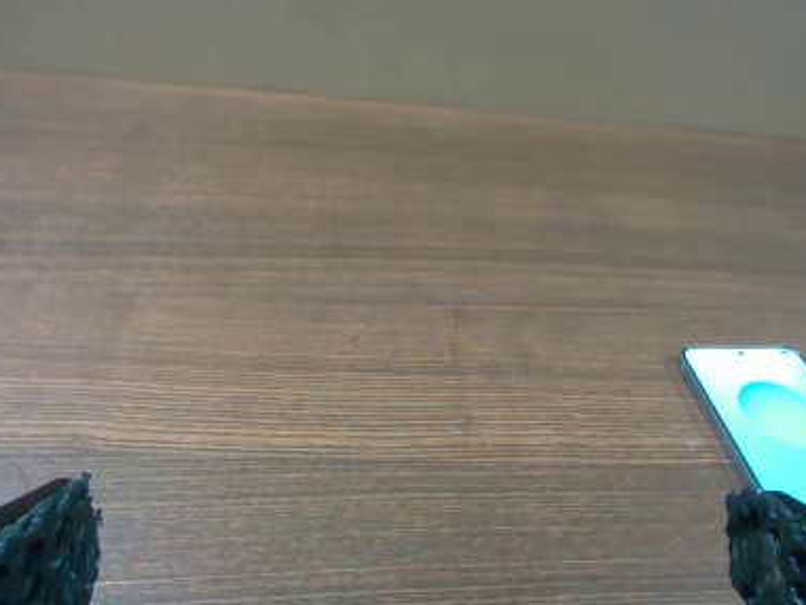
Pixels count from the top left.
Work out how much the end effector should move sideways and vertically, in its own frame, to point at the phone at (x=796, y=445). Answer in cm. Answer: right 17 cm / down 14 cm
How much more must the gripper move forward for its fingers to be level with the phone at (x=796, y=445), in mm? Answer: 177 mm
